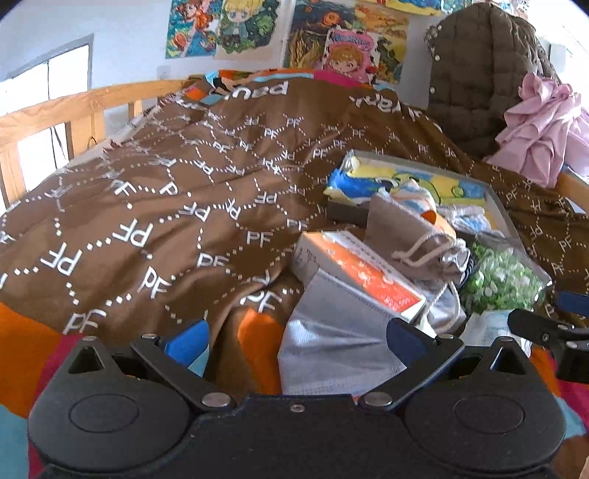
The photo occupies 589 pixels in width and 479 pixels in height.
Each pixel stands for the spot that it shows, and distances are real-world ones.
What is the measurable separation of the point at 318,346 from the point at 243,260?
14.4 centimetres

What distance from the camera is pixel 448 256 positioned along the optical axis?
0.798 feet

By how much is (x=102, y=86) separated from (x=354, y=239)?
151.2 cm

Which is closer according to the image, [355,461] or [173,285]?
[355,461]

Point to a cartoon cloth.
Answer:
[405,180]

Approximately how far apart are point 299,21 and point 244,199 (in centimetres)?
103.0

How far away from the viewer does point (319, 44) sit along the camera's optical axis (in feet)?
3.032

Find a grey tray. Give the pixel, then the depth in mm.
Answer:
(497, 206), 469 mm

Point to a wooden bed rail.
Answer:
[74,107]

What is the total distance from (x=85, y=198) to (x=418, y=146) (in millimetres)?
712

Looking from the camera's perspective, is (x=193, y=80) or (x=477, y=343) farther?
(x=193, y=80)

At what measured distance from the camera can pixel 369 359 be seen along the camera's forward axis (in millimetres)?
167

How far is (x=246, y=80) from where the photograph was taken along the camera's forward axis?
90.3cm

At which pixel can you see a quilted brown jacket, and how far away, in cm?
(482, 77), 61.5 cm

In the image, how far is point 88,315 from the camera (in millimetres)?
151

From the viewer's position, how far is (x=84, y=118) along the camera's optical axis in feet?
1.228

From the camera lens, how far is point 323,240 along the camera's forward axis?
27.7 cm

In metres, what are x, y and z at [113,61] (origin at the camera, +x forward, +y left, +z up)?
(0.882, 0.927, 0.963)

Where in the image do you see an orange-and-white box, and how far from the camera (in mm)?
(364, 276), 245 mm

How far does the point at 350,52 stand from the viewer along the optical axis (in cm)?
94.1

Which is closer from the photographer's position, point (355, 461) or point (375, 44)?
point (355, 461)

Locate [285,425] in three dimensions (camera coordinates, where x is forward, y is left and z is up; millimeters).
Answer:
(52, 3, -37)

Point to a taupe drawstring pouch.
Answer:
(405,232)
